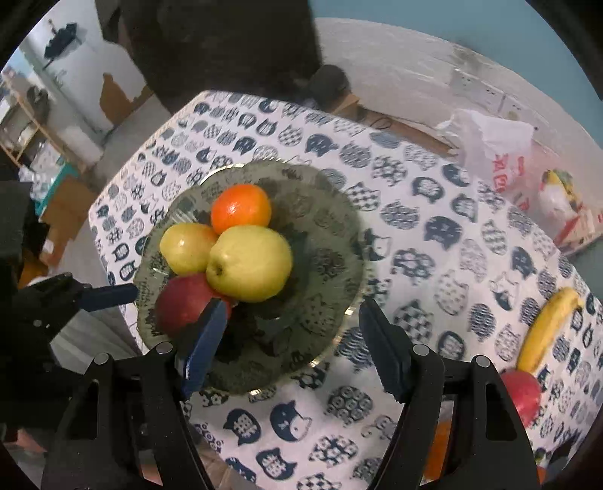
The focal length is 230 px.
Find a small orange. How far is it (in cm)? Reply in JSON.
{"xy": [244, 203], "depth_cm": 22.9}
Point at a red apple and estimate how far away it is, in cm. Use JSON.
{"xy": [185, 296], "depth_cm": 18.0}
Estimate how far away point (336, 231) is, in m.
0.247
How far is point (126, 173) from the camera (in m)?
0.393
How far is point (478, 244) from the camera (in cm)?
18.3
